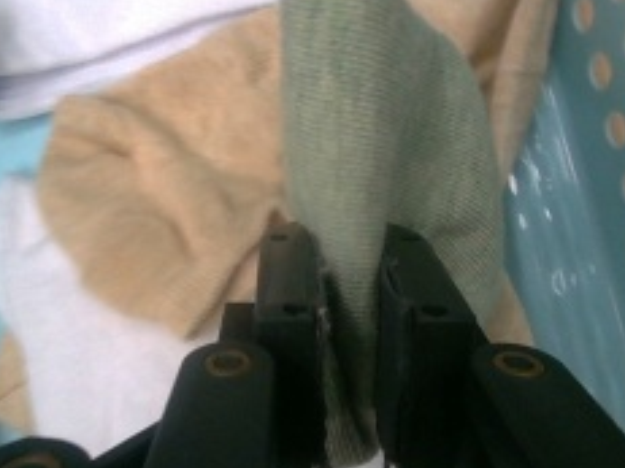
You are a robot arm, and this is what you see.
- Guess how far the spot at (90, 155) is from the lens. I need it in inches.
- 5.9 inches
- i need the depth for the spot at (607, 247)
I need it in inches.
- 6.3 inches
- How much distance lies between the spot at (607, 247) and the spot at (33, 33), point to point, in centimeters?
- 16.4 centimeters
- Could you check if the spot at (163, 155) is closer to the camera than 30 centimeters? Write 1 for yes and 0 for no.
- 1
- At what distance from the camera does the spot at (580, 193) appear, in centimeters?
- 16.2 centimeters
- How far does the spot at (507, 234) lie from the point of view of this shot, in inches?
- 6.4 inches
